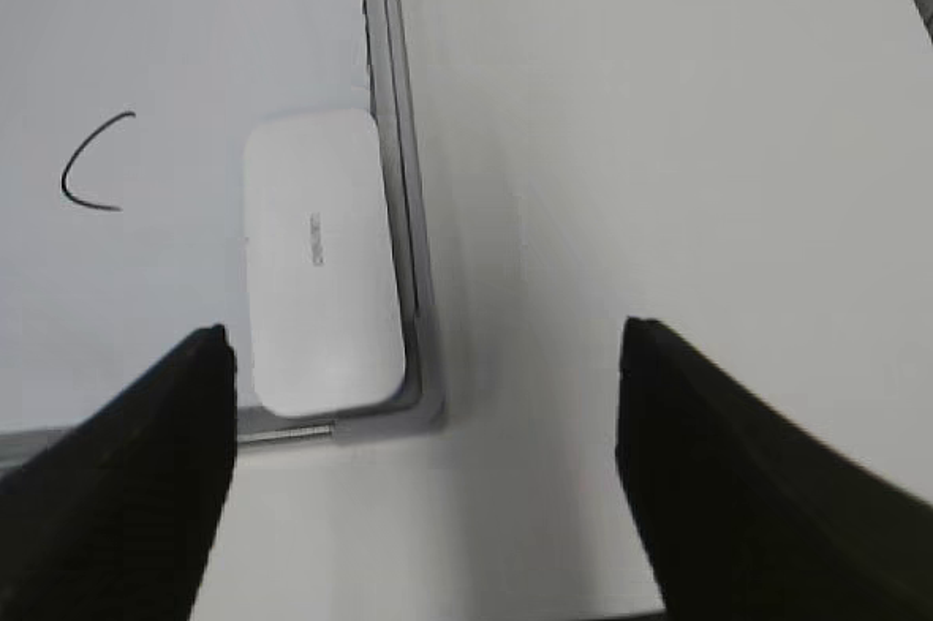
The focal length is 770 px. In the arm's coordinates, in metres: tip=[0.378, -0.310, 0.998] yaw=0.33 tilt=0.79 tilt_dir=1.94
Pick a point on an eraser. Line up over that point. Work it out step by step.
Eraser: at (320, 258)
Going straight down, the gripper lands at: (435, 457)
Offset right in the picture: about -0.048 m
Offset up in the picture: about 0.080 m
Picture right, in the arm's axes = (cos(yaw), sin(yaw)) = (cos(0.33), sin(0.33)) = (0.946, 0.324)
Picture up, in the arm's axes = (-sin(yaw), cos(yaw)) = (-0.324, 0.946)
Move = offset right * picture right + offset up * picture up = -0.048 * (0.946, 0.324) + 0.080 * (-0.324, 0.946) = (-0.071, 0.060) m
New position = tip + move = (0.378, -0.310) + (-0.071, 0.060) = (0.307, -0.250) m
Length of the move = sqrt((-0.071)^2 + 0.060^2) = 0.093 m
Already lined up (within 0.02 m)? 0.093 >= 0.02, so no
